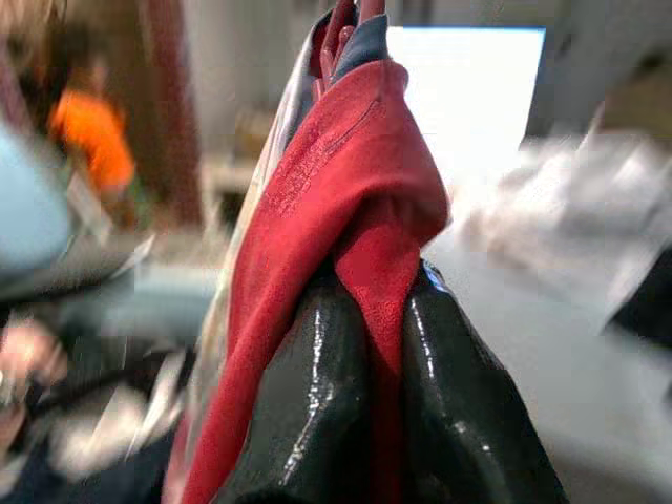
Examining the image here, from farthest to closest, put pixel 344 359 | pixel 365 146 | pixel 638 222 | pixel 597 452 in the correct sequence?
1. pixel 638 222
2. pixel 597 452
3. pixel 365 146
4. pixel 344 359

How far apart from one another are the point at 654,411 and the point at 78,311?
780 millimetres

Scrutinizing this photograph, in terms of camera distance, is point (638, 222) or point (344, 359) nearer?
point (344, 359)

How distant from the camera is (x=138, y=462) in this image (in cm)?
40.6

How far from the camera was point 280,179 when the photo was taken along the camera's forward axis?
9.9cm

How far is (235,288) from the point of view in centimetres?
10.3

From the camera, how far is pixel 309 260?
0.244 ft

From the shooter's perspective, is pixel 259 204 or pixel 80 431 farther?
pixel 80 431

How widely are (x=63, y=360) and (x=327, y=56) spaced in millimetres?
620

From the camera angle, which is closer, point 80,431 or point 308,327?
point 308,327

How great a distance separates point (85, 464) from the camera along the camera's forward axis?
1.396 ft

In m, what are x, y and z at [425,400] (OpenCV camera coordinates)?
(0.012, 0.020, 0.056)

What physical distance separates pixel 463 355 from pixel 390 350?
0.037 ft

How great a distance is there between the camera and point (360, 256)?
0.072 metres

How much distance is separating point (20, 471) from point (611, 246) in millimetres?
618

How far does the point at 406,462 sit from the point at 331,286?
29 mm

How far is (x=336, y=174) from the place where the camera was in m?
0.083

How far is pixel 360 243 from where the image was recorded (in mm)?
74

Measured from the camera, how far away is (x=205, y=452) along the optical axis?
0.272 ft

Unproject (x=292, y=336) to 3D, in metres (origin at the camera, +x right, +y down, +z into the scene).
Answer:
(-0.007, 0.014, 0.065)

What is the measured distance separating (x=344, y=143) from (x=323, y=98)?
0.065 feet

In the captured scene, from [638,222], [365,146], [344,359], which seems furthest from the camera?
[638,222]

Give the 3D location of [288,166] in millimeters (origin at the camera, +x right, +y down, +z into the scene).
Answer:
(-11, -19, 99)
